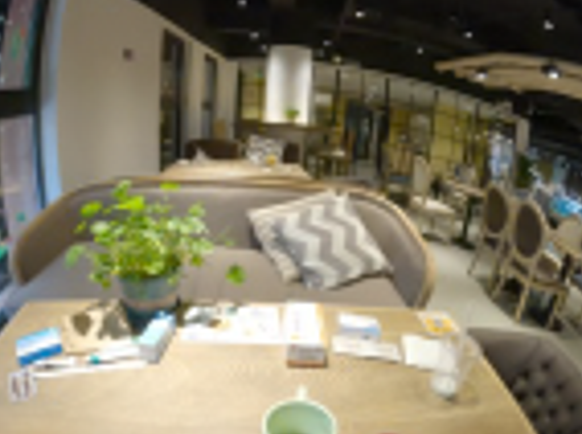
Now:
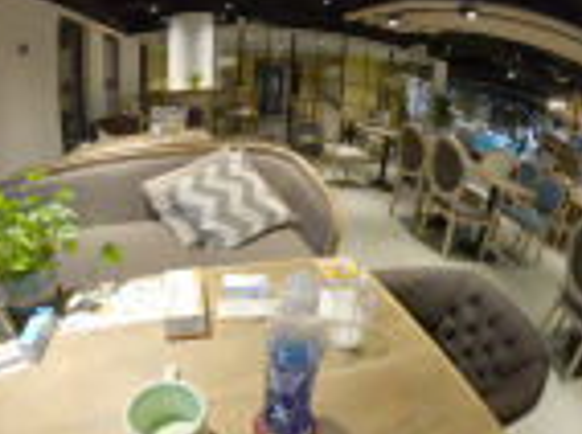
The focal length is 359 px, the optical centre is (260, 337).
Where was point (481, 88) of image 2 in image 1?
[559, 149]
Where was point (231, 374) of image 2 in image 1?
[346, 404]
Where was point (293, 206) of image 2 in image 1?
[389, 256]
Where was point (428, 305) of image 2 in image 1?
[506, 365]
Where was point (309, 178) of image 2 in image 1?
[407, 230]
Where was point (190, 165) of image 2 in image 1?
[297, 202]
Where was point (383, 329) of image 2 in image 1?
[474, 382]
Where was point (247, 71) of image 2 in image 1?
[340, 112]
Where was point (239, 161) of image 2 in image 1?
[343, 205]
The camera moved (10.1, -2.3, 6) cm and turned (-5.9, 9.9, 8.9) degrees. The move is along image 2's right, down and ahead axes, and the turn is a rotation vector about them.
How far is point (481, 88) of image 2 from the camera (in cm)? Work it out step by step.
Same point in image 1: (559, 149)
Lens distortion: too large to triangulate
Depth ≈ 461.6 cm
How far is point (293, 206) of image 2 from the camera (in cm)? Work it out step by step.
Same point in image 1: (389, 256)
Lens distortion: too large to triangulate
Depth ≈ 147.8 cm
